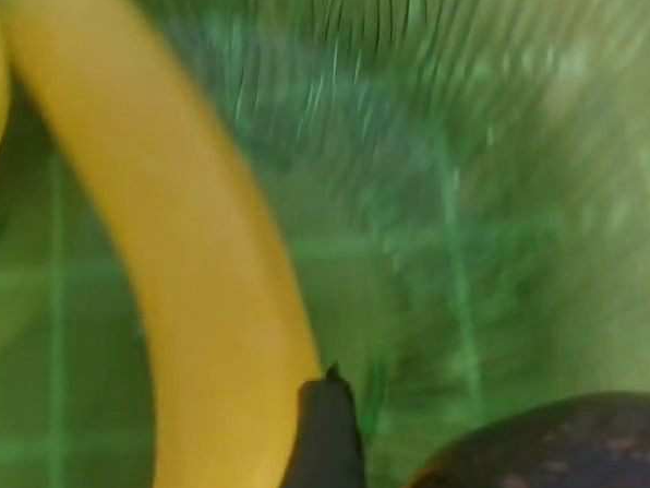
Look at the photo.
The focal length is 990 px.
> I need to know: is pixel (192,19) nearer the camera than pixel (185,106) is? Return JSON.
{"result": false}
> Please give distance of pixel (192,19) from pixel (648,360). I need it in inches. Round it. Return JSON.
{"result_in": 5}
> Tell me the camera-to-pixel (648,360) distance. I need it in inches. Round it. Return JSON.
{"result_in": 8}
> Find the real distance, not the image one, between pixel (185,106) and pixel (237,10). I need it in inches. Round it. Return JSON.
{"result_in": 2}
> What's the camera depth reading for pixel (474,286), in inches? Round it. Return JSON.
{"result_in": 9}
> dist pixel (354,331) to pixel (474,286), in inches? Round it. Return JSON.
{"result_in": 1}
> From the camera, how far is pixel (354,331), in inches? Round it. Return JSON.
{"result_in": 9}
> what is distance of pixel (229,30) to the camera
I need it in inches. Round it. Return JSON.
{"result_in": 9}
